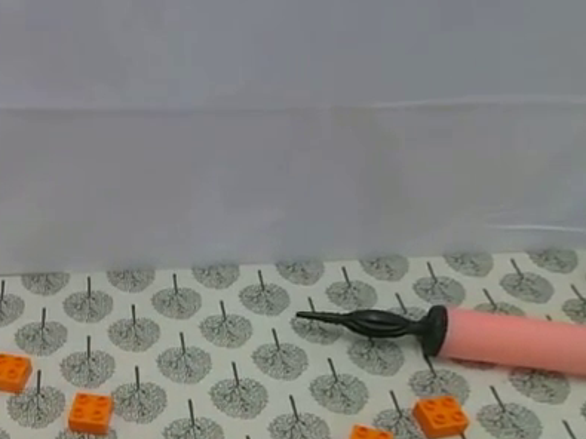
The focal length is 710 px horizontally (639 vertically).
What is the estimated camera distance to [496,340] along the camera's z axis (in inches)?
25.66

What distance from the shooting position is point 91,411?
0.55m

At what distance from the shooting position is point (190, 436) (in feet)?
1.83

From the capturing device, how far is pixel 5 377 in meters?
0.56

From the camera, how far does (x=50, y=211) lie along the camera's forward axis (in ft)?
2.13

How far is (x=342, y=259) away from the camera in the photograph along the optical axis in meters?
0.77

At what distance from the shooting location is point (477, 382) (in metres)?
0.65

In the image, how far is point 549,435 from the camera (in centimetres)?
61.0
